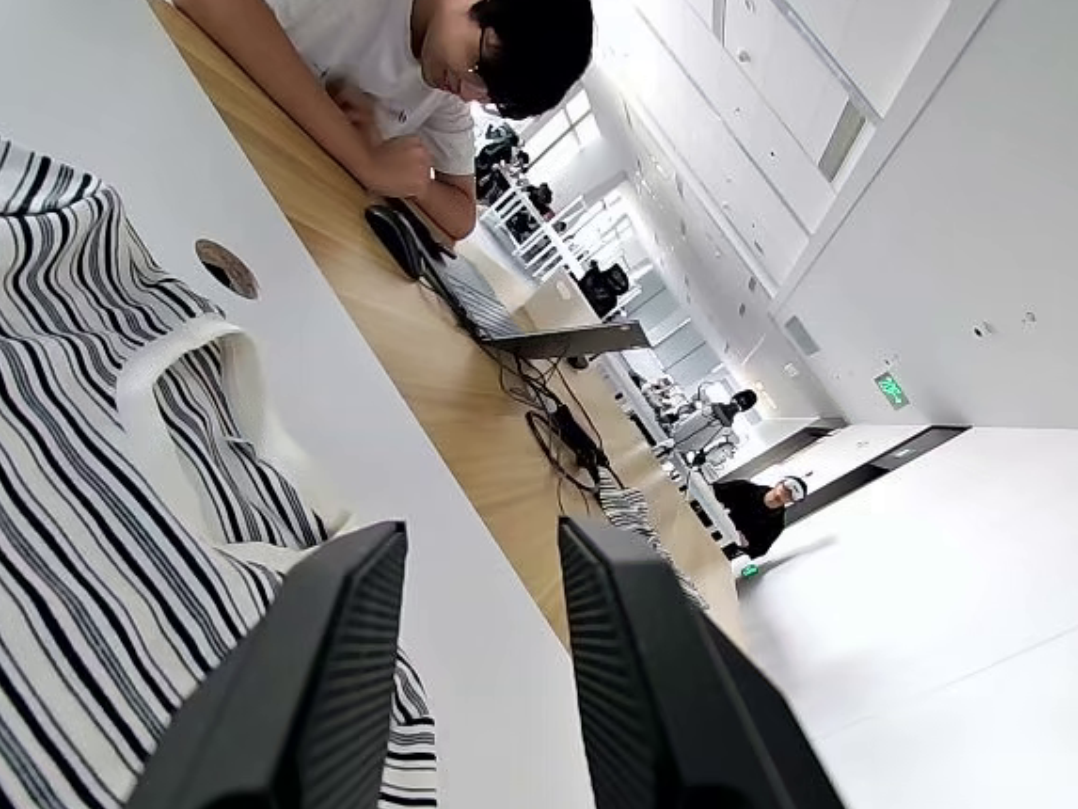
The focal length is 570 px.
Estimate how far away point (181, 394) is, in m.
0.25
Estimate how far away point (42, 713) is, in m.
0.15
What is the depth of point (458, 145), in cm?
84.7
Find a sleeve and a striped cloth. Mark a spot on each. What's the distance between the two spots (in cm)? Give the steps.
Sleeve: pixel (448, 138), depth ≈ 83.8 cm
Striped cloth: pixel (68, 608), depth ≈ 16.8 cm
Gap in the image plane ≈ 52.4 cm
Depth gap = 83.8 - 16.8 = 67.0 cm
Total distance = √(gap in the image plane² + depth gap²) = √(52.4² + 67.0²) = 85.1 cm
